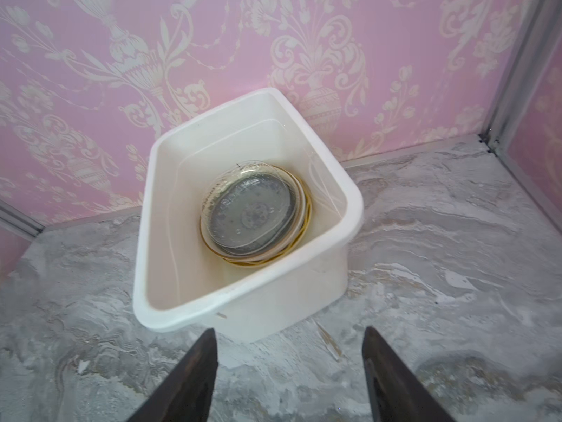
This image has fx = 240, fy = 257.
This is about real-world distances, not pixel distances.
what is distance between the spot at 340,267 and the spot at 254,216
0.186 meters
Which one is more in the foreground, the spot at 548,189 or the spot at 340,267?
The spot at 340,267
i need the depth for the spot at 223,73
0.403 meters
